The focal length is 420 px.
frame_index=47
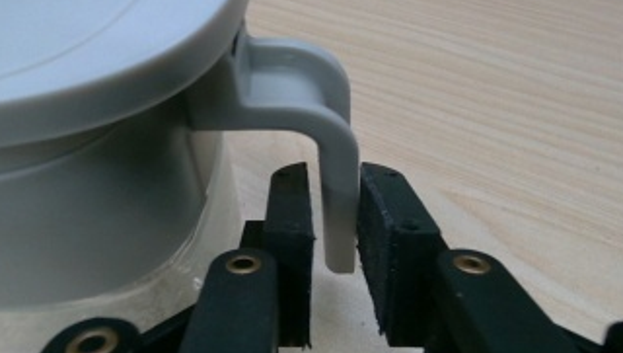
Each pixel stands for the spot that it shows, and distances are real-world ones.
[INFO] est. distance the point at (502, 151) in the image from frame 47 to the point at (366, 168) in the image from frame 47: 0.123 m
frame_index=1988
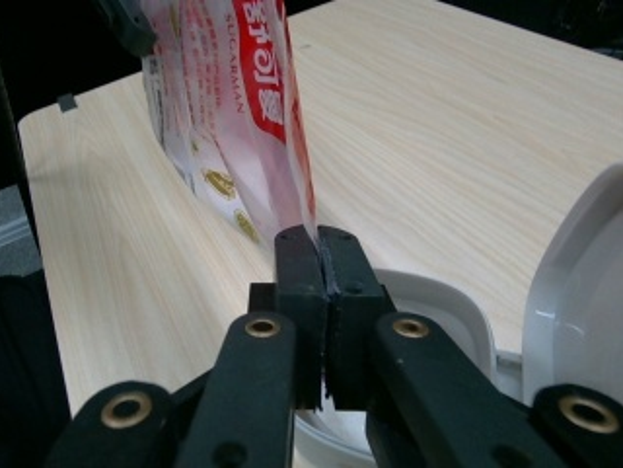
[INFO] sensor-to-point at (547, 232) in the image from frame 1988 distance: 0.321 m
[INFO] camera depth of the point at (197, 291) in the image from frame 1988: 0.310 m
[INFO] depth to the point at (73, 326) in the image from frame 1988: 0.296 m
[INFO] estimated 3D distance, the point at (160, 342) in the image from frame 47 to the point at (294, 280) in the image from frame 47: 0.025 m
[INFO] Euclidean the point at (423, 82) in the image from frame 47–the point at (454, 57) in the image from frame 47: 0.032 m
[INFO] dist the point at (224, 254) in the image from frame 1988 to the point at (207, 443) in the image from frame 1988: 0.289 m
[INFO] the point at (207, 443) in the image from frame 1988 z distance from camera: 0.049 m
